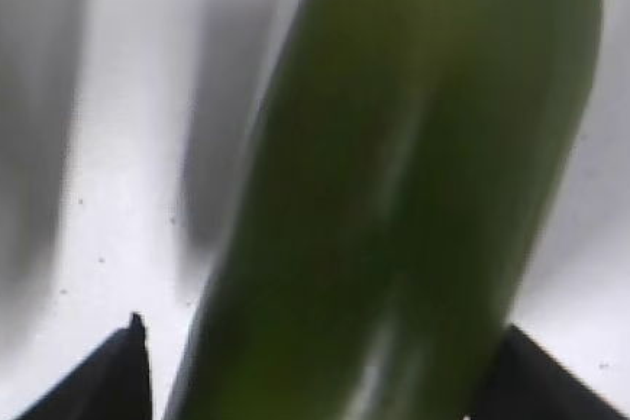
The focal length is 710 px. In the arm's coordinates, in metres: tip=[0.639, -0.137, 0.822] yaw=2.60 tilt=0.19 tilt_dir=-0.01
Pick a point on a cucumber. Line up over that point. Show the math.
Cucumber: pixel (401, 193)
Spot straight below the gripper: (310, 373)
Gap right in the image: about 0.013 m
Gap up in the image: about 0.038 m
Image right, in the arm's axes = (cos(yaw), sin(yaw)) = (cos(2.60), sin(2.60)) = (-0.857, 0.516)
Image up, in the arm's axes = (-sin(yaw), cos(yaw)) = (-0.516, -0.857)
Move = gap right * image right + gap up * image up = 0.013 * (-0.857, 0.516) + 0.038 * (-0.516, -0.857) = (-0.031, -0.026) m
New position = tip + move = (0.639, -0.137) + (-0.031, -0.026) = (0.608, -0.163) m
Length of the move = sqrt((-0.031)^2 + (-0.026)^2) = 0.040 m
Lined up already (within 0.02 m)? 0.040 >= 0.02, so no
